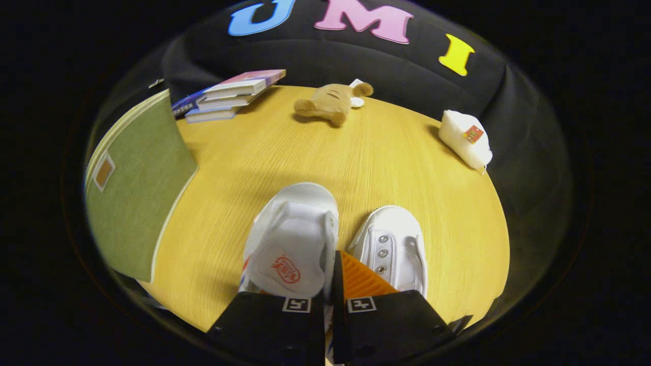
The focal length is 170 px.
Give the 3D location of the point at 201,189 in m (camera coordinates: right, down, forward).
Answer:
(-0.208, 0.000, 0.211)

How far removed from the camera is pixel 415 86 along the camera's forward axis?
18.07 inches

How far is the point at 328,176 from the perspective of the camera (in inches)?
9.83

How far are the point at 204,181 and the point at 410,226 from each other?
0.307 meters

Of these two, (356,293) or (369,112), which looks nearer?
(356,293)

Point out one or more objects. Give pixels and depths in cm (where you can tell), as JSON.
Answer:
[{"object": "table", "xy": [396, 152], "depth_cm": 30.2}, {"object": "white shoes", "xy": [330, 244]}]

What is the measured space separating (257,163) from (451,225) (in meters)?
0.335

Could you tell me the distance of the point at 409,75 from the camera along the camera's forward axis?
16.81 inches

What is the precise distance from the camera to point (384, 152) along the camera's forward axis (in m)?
0.298

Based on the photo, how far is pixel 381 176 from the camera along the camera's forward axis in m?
0.258

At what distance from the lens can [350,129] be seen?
33.5 cm

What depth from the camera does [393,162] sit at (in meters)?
0.282

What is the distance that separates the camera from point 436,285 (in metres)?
0.151

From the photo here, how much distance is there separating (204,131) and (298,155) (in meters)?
0.274

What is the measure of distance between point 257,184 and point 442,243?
289 mm

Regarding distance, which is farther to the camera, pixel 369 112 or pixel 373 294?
pixel 369 112

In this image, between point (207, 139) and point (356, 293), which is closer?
point (356, 293)

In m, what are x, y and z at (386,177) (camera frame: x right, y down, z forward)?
(0.091, -0.022, 0.258)
